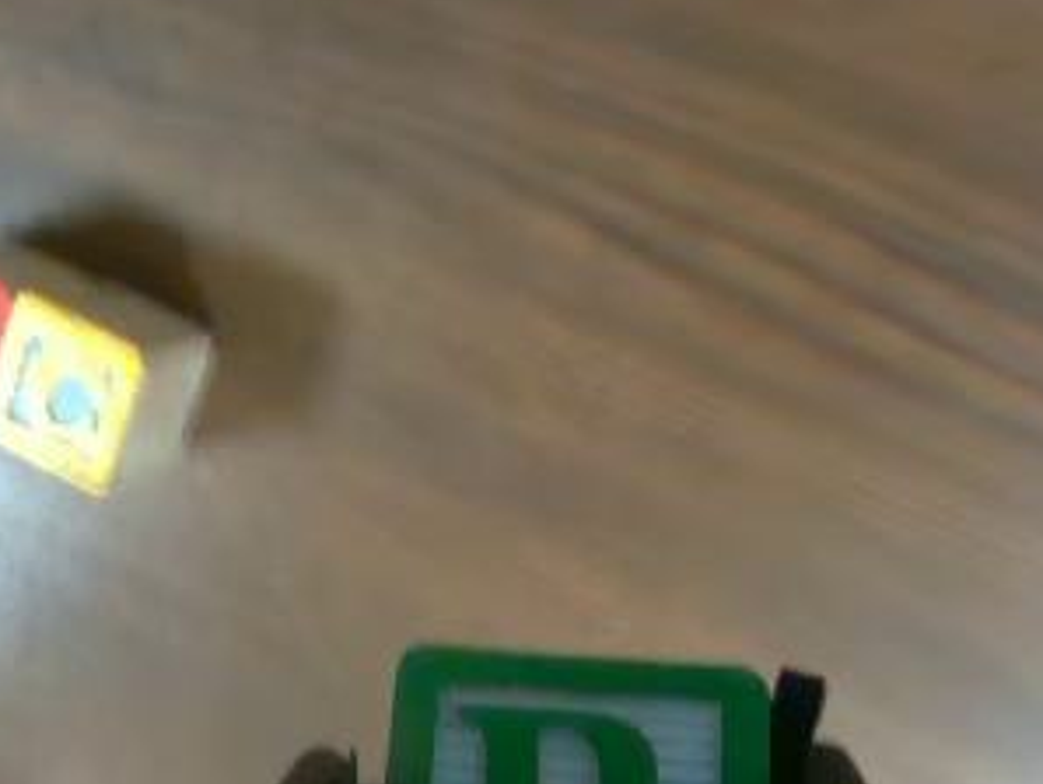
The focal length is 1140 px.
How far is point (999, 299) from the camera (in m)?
0.210
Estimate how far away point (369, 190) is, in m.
0.235
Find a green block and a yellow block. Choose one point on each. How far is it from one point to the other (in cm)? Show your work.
Green block: at (575, 768), depth ≈ 8.1 cm
Yellow block: at (71, 369), depth ≈ 22.6 cm
Offset in the image plane ≈ 9.8 cm
Depth offset = 22.6 - 8.1 = 14.5 cm
Distance = √(offset in the image plane² + depth offset²) = √(9.8² + 14.5²) = 17.5 cm
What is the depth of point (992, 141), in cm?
20.5
